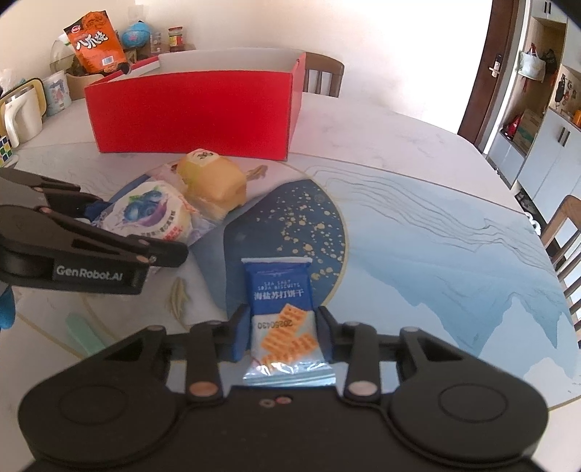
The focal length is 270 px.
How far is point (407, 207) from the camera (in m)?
0.267
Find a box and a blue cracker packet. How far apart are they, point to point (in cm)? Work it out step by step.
Box: at (231, 102), depth ≈ 25.0 cm
Blue cracker packet: at (277, 282), depth ≈ 15.6 cm
Gap across the image ≈ 18.0 cm
Depth gap = 25.0 - 15.6 = 9.4 cm
Straight-line distance = sqrt(gap across the image^2 + depth gap^2) = sqrt(18.0^2 + 9.4^2) = 20.3 cm
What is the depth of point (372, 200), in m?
0.269
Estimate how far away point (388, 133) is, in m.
0.404
